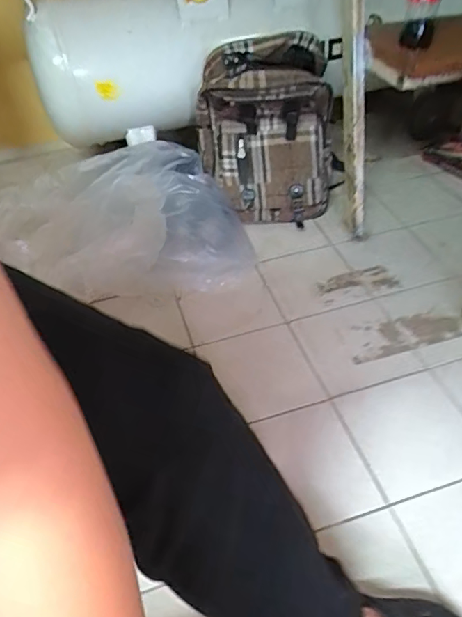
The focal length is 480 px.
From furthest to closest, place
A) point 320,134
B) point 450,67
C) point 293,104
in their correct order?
1. point 320,134
2. point 293,104
3. point 450,67

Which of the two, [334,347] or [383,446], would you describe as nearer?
[383,446]

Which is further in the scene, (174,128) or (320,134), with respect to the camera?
(174,128)

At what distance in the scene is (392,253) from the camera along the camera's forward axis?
1079 mm

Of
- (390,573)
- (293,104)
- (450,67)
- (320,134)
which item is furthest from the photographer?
(320,134)

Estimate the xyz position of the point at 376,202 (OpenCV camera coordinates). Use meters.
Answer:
(0.368, -0.268, 1.213)

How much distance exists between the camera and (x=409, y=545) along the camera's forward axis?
0.67 meters

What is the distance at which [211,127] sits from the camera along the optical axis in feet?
3.72

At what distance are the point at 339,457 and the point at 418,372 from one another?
229 mm

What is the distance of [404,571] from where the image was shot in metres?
0.65

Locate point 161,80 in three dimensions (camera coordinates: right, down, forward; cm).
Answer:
(-17.0, -55.5, 117.1)

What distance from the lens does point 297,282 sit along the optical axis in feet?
3.47

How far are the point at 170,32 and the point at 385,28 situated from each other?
472mm

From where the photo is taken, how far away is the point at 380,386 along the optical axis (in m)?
0.85

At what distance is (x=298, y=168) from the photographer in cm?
112.6

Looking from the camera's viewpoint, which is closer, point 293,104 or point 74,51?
point 293,104

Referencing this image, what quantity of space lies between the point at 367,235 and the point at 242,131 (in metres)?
0.38

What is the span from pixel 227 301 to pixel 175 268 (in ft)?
0.42

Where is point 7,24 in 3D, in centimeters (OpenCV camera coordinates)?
(-53.7, -68.0, 115.3)

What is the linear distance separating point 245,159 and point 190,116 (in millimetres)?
173

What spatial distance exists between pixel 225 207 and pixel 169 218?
0.14 meters

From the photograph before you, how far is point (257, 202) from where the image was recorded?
1.15 meters

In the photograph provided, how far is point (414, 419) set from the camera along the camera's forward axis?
802mm
